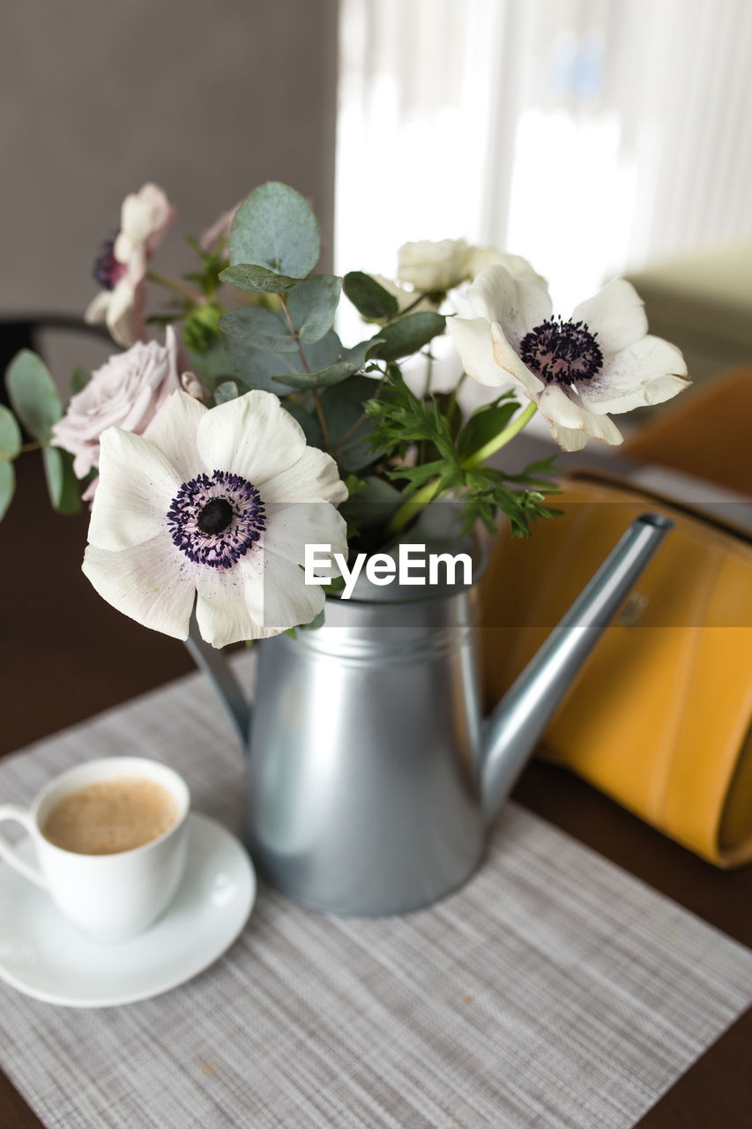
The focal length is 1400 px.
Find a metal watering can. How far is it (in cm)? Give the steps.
Pixel: (398, 737)
Endpoints: (253, 856), (663, 517)
Apparent span = sqrt((663 - 253)^2 + (856 - 517)^2) = 532 px
True span: about 24.1 cm
Depth = focal length * true span / apparent span = 1400 * 24.1 / 532 = 63.4 cm
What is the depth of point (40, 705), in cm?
80.1
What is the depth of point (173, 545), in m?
0.52
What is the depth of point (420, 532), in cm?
61.0
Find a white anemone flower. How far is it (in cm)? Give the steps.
Pixel: (213, 519)
Endpoints: (87, 576), (336, 466)
Apparent span = sqrt((336 - 87)^2 + (576 - 466)^2) = 272 px
True span: about 10.0 cm
Depth = focal length * true span / apparent span = 1400 * 10.0 / 272 = 51.5 cm
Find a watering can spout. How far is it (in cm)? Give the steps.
Pixel: (562, 661)
Endpoints: (485, 814), (654, 514)
Apparent span = sqrt((654 - 485)^2 + (814 - 514)^2) = 344 px
True span: about 16.4 cm
Depth = focal length * true span / apparent span = 1400 * 16.4 / 344 = 66.7 cm
